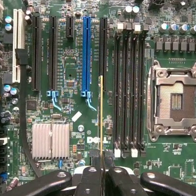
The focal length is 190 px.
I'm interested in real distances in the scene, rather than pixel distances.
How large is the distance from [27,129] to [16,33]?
0.12 metres

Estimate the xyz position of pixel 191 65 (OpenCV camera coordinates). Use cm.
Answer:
(12.0, -4.2, 24.7)

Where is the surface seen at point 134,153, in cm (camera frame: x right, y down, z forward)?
(4.3, 6.5, 22.4)

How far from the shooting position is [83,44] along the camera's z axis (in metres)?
0.23

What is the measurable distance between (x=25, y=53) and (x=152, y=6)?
164 millimetres

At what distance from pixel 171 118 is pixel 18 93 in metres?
0.19

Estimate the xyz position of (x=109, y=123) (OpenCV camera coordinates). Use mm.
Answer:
(14, 32, 239)

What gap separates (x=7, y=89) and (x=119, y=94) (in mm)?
137

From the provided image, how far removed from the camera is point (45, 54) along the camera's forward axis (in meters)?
0.23

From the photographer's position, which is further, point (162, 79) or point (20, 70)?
point (162, 79)

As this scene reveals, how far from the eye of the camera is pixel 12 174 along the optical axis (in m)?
0.23

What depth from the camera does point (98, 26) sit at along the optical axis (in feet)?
0.77

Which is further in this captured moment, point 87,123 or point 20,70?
point 87,123

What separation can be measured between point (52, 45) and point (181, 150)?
8.27 inches

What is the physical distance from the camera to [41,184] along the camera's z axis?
0.296 feet

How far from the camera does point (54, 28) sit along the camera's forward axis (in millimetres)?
222

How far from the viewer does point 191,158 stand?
25.0 centimetres

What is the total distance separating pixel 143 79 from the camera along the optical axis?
0.24 metres

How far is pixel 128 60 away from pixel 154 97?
5.7 cm

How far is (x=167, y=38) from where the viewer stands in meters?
0.24
